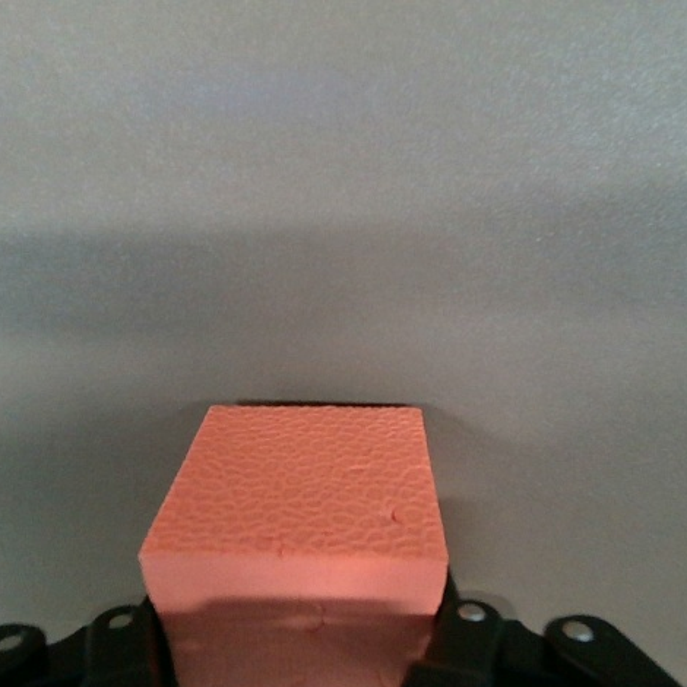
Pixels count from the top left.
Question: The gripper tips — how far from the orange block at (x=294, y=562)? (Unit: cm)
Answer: 5.7 cm.

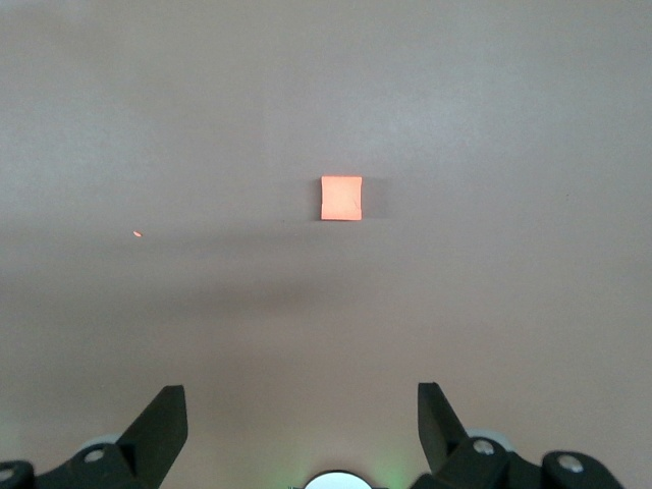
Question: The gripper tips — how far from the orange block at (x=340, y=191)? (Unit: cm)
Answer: 44.2 cm.

